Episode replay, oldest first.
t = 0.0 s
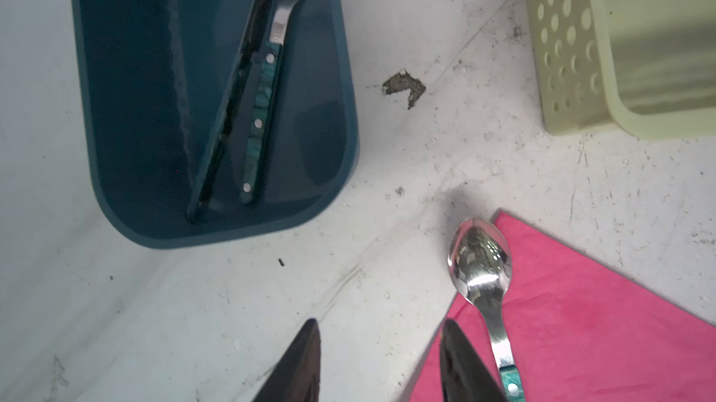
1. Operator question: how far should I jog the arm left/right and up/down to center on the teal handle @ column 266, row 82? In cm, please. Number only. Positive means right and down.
[-8.4, -4.5]
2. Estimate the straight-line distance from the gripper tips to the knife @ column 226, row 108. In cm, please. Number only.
18.3
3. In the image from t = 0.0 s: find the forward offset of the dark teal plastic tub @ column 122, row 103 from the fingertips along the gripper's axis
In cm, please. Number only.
13.8
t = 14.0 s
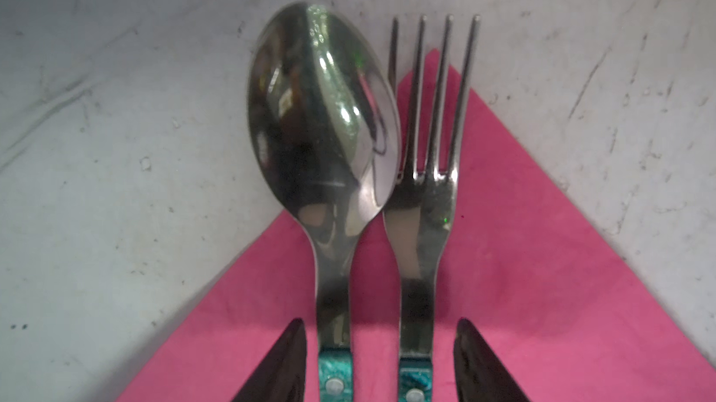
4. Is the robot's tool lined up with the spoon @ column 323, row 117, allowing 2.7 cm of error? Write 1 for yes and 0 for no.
0
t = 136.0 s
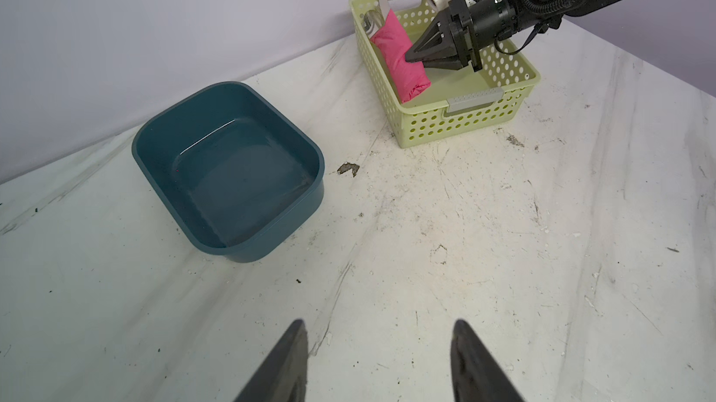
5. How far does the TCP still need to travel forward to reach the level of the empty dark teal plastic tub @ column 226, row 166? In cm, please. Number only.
32.4
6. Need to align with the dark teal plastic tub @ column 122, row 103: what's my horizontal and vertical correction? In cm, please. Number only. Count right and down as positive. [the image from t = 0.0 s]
[-17.5, -3.7]
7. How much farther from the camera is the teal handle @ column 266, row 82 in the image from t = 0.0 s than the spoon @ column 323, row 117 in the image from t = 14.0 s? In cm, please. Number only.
15.0
